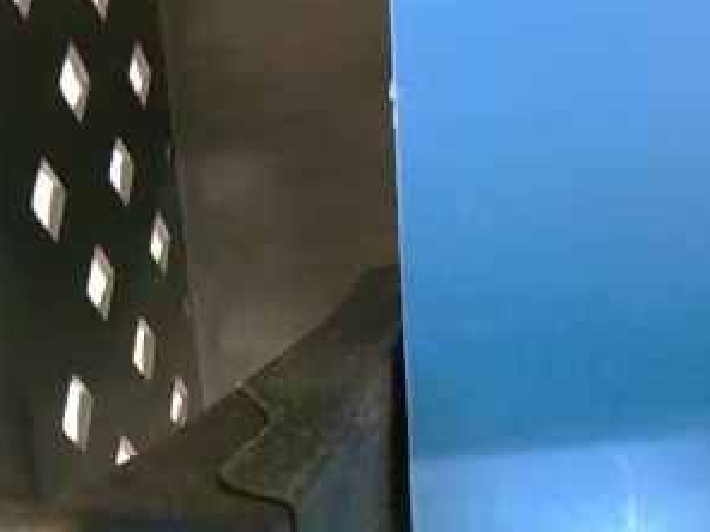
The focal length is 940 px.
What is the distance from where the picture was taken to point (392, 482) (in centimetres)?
8.5

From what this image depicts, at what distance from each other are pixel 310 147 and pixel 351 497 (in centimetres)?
8.3

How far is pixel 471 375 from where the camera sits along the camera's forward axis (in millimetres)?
85

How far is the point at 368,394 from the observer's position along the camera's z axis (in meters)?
0.077

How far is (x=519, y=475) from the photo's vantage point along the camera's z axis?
0.284 feet

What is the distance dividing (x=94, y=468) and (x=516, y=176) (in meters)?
0.066

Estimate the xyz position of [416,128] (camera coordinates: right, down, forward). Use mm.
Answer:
(5, -12, 80)

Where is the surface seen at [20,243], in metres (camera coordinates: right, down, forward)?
(-0.033, -0.003, 0.102)

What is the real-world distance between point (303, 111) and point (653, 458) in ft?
0.272

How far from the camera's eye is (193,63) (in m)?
0.147

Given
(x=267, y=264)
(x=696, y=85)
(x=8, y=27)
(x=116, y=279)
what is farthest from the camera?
(x=267, y=264)

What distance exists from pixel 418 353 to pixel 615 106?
0.091ft

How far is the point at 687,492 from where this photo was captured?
8.5 centimetres

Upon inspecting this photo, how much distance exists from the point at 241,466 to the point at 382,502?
0.067 feet

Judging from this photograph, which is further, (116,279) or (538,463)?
(116,279)

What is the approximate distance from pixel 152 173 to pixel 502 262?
73mm

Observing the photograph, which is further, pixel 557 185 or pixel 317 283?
pixel 317 283

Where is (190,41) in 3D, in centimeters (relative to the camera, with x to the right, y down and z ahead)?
(-2.5, -3.4, 14.6)

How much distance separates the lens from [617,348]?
3.24 inches

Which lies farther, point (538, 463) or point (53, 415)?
point (53, 415)

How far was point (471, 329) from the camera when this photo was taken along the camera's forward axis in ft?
0.275

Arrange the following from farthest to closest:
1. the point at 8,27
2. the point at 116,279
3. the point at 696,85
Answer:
the point at 116,279, the point at 8,27, the point at 696,85

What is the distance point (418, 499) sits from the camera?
0.089m
